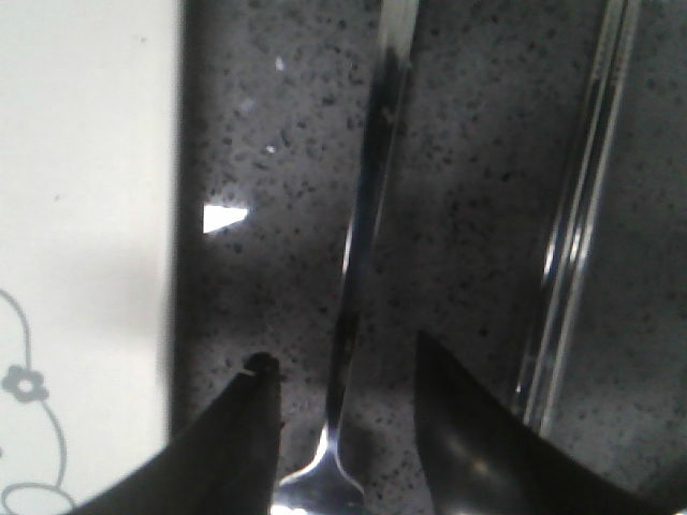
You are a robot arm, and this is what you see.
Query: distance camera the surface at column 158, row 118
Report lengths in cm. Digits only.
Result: 12.4
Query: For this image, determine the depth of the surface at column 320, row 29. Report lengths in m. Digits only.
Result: 0.123
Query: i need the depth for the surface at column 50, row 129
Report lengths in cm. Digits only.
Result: 12.5
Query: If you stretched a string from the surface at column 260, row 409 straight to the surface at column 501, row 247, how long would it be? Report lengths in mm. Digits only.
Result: 76
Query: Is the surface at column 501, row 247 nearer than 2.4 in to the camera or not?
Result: no
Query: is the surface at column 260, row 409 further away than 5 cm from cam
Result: yes
